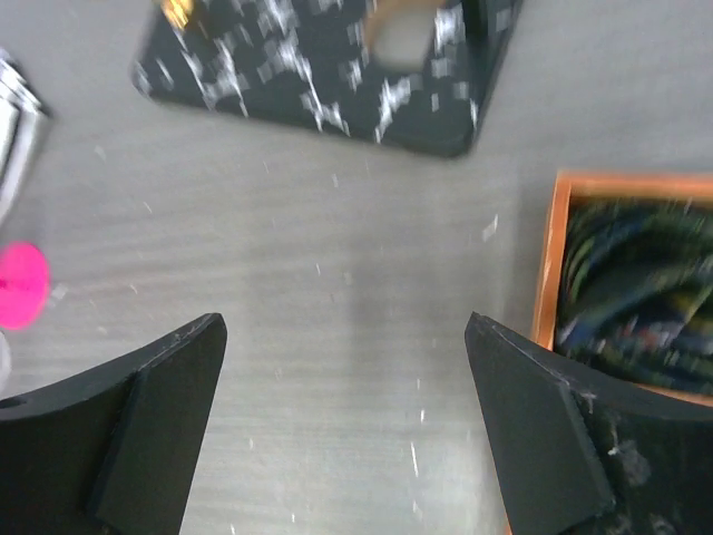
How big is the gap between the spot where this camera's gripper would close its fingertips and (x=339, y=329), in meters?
0.121

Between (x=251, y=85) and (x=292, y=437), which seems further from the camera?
(x=251, y=85)

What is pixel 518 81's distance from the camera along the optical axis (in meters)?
0.252

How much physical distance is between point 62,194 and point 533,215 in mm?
371

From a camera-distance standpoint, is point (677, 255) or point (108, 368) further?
point (677, 255)

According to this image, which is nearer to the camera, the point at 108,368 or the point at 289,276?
the point at 108,368

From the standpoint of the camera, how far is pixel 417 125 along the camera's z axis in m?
0.249

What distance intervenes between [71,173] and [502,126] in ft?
1.134

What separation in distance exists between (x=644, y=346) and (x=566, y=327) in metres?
0.028

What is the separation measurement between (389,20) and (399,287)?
17.3cm

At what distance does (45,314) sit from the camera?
358 mm

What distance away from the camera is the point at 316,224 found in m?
0.284

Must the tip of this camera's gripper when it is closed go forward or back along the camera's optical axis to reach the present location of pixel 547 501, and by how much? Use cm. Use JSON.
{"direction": "back", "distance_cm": 5.9}

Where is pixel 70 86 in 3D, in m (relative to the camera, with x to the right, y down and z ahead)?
(-0.248, -0.165, 0.384)

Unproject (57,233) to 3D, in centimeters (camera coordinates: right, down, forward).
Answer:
(-24.7, -3.3, 36.5)

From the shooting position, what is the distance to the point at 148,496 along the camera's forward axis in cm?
9.5

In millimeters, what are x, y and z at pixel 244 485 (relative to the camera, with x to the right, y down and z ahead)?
(-68, 136, 277)

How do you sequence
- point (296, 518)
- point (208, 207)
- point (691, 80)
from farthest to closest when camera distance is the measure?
point (208, 207)
point (296, 518)
point (691, 80)

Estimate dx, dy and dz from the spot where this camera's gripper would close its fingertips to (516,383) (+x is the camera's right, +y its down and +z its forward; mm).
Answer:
(43, 9, -43)

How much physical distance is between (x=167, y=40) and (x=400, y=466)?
0.337 meters

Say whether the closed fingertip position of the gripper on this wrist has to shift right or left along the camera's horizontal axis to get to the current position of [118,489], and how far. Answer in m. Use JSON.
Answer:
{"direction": "left", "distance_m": 0.042}

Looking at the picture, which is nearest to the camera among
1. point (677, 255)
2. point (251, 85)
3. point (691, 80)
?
point (677, 255)

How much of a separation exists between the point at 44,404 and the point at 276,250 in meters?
0.222

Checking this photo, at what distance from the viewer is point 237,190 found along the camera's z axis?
0.309 metres

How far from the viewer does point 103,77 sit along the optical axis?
371 millimetres

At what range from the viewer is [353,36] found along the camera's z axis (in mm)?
271

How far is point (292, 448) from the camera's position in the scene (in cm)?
27.0
